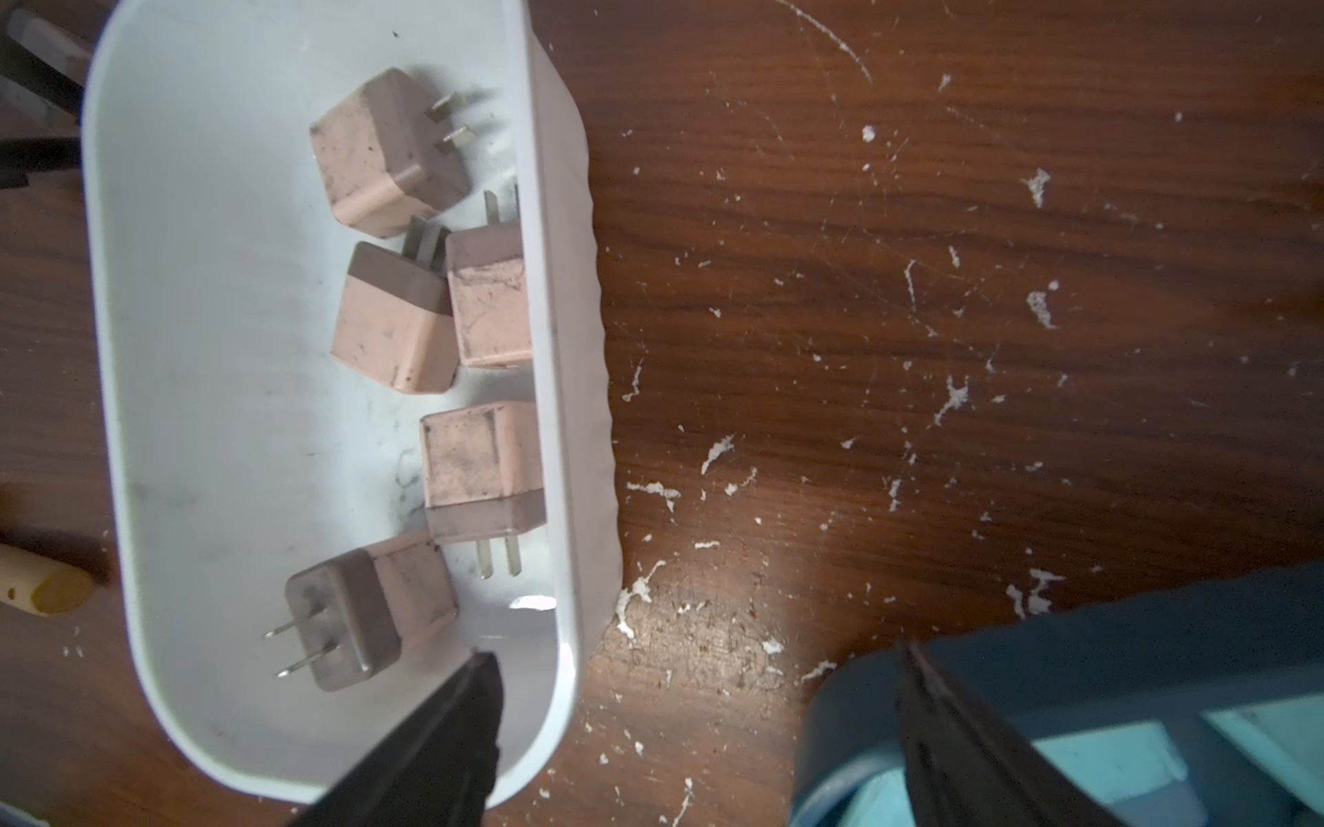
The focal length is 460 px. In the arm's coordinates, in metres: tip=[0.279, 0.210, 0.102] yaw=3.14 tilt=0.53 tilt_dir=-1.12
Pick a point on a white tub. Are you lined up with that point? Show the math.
White tub: at (264, 452)
Where the gripper would land: (741, 560)
Gap right in the picture ≈ -0.191 m
Gap up in the picture ≈ 0.037 m
Picture right, in the arm's axes = (cos(yaw), sin(yaw)) = (cos(3.14), sin(3.14)) = (-1.000, 0.002)
Picture up, in the arm's axes = (-sin(yaw), cos(yaw)) = (-0.002, -1.000)
Move = gap right × picture right + gap up × picture up = -0.191 × (-1.000, 0.002) + 0.037 × (-0.002, -1.000) = (0.191, -0.037) m
Goal = tip + move = (0.279, 0.210) + (0.191, -0.037) = (0.470, 0.173) m
Length of the move = √(0.191² + (-0.037)²) = 0.195 m
Lined up (within 0.02 m)? 0.195 ≥ 0.02, so no
